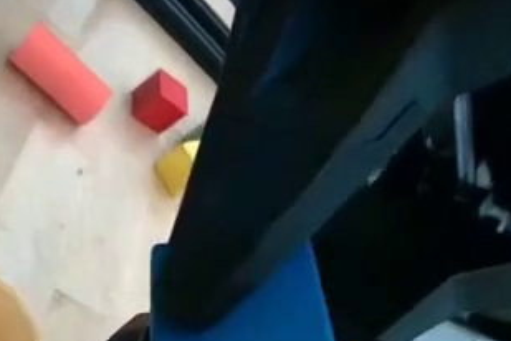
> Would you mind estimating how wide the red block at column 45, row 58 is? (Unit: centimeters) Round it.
~3 cm
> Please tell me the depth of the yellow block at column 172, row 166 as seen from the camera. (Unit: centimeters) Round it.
~38 cm
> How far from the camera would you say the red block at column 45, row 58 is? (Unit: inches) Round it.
~12 in
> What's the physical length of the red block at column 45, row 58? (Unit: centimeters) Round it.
~6 cm
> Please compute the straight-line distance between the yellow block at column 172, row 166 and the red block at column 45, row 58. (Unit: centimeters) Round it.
~12 cm
